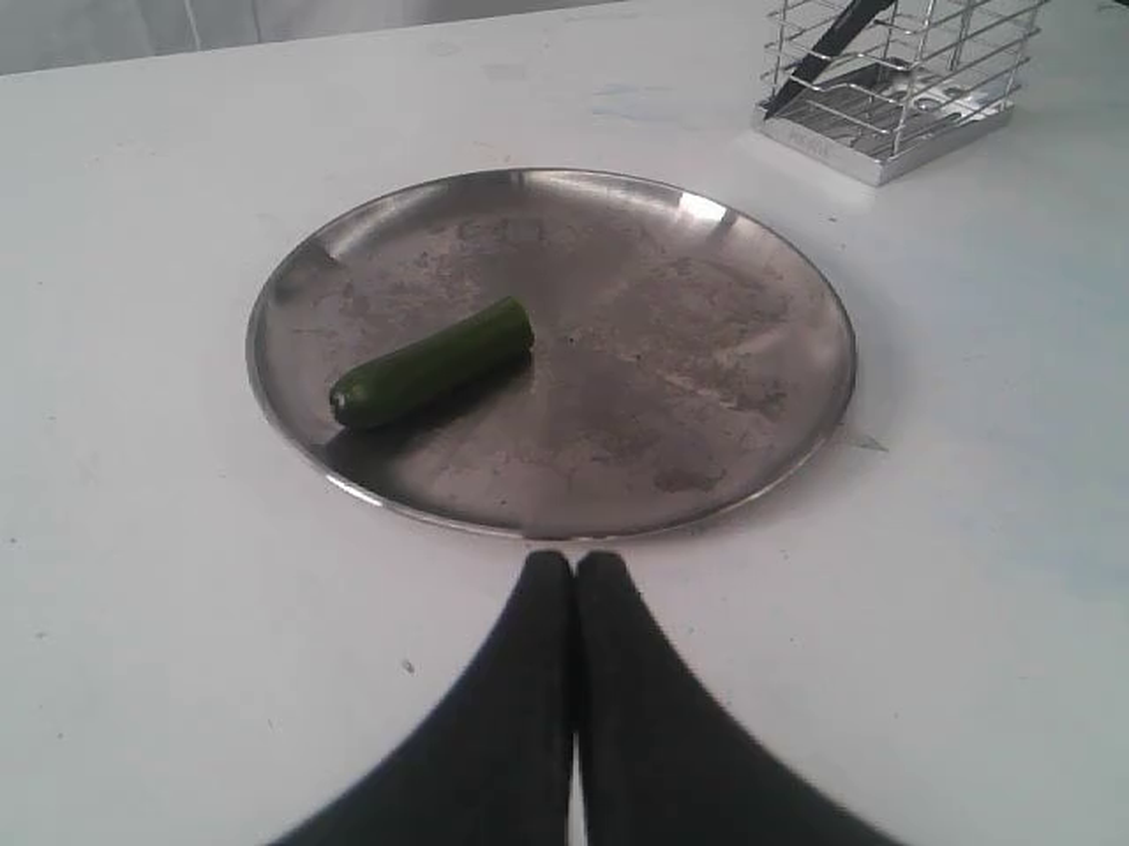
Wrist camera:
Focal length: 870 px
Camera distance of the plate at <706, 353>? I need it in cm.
About 38.3 centimetres.
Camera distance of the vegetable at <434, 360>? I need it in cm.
About 34.4 centimetres.
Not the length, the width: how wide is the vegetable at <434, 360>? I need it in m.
About 0.025 metres.
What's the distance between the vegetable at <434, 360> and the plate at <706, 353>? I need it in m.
About 0.121 metres.
